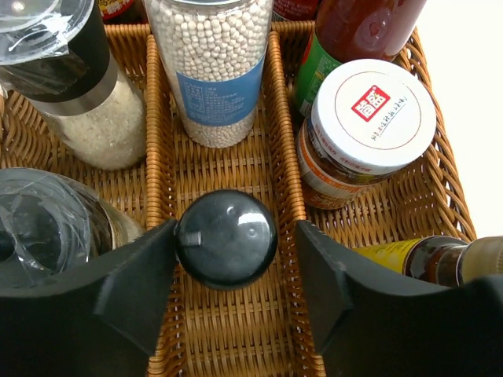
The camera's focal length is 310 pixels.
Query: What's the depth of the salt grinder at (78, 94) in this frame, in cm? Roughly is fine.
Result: around 14 cm
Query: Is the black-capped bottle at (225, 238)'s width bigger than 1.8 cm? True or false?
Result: true
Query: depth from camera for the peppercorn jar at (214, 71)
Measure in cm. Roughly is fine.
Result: around 15 cm
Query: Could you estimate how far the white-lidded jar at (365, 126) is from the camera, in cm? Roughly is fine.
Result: around 15 cm
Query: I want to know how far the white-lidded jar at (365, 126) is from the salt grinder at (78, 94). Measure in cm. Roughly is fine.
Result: around 14 cm
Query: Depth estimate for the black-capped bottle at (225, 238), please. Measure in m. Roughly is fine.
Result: around 0.12 m
